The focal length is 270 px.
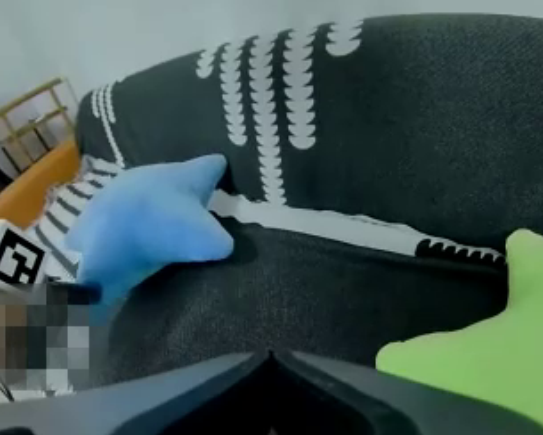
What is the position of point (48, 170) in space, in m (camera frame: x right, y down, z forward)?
(-0.801, -0.171, 0.808)

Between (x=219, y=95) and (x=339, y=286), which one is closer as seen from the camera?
(x=339, y=286)

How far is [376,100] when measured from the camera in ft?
0.958

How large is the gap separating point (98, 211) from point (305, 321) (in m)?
0.344

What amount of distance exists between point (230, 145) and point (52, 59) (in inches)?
41.72

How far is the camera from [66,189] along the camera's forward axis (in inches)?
33.30

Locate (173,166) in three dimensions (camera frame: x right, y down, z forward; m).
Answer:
(-0.170, -0.088, 0.450)

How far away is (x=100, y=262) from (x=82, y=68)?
809mm

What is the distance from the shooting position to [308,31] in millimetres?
319

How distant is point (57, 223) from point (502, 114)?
3.386 feet

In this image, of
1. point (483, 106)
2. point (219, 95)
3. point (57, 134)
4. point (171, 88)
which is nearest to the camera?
point (483, 106)

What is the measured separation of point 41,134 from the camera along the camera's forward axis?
1305mm

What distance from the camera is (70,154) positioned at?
33.94 inches

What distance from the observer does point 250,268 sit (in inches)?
15.26

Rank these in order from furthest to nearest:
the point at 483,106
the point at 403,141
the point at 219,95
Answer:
the point at 219,95 → the point at 403,141 → the point at 483,106

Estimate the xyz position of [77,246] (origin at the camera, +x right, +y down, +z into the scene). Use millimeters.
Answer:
(-338, 50, 412)

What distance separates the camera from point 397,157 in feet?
1.012

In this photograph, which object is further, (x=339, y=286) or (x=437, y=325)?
(x=339, y=286)

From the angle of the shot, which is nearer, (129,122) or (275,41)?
(275,41)

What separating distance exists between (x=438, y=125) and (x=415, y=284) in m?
0.188

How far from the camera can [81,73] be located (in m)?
0.784

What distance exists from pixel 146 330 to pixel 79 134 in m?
0.889

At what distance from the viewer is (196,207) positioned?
0.403 m
